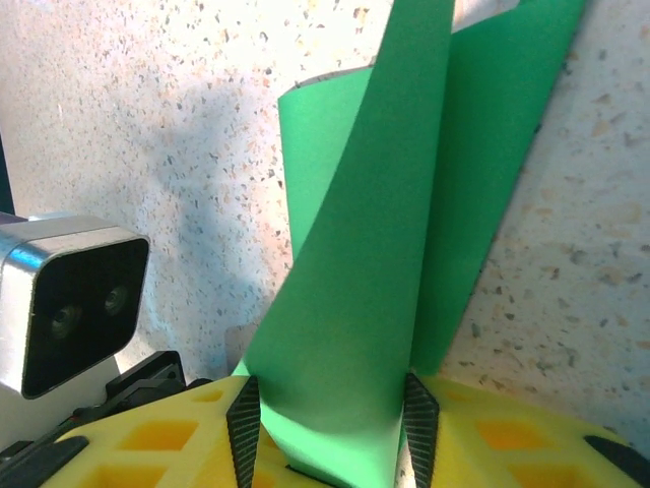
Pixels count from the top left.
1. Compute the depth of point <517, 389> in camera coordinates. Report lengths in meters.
about 0.085 meters
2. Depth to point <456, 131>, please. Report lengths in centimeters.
about 8.3 centimeters
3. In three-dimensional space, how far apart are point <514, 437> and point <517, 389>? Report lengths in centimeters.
about 1.9 centimeters
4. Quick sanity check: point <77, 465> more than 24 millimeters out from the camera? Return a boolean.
true
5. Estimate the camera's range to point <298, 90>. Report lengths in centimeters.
about 11.0 centimeters
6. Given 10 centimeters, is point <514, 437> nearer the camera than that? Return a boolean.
true
